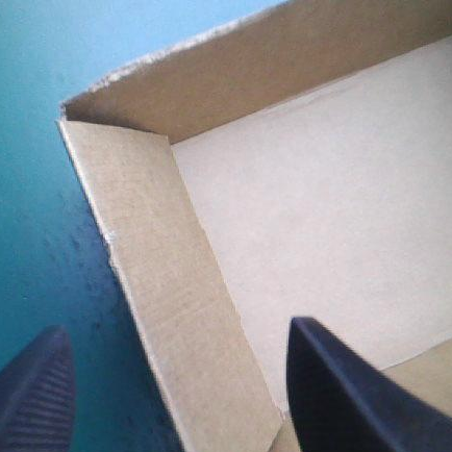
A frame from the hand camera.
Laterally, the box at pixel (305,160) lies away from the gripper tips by 9 centimeters right.
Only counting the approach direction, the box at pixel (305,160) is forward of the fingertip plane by 23 centimeters.
